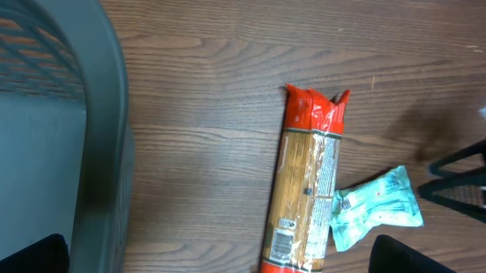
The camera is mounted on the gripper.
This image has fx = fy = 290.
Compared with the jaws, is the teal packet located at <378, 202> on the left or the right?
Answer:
right
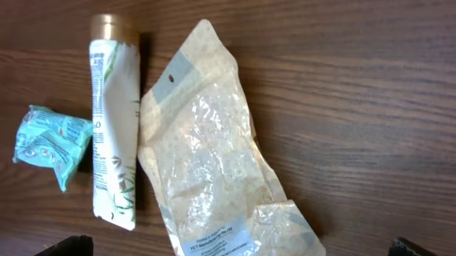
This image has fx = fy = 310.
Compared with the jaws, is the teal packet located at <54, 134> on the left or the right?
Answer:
left
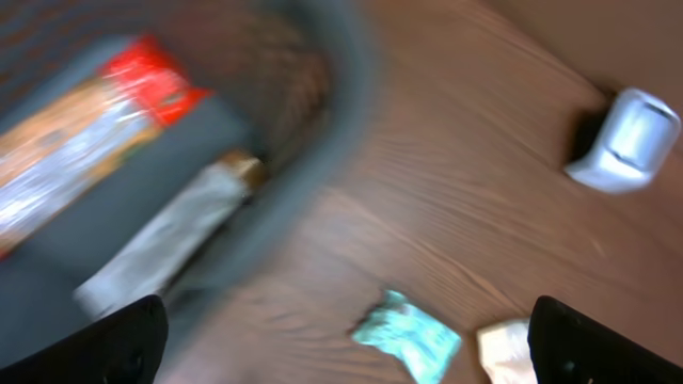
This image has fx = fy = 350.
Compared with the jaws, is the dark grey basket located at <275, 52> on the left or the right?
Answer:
left
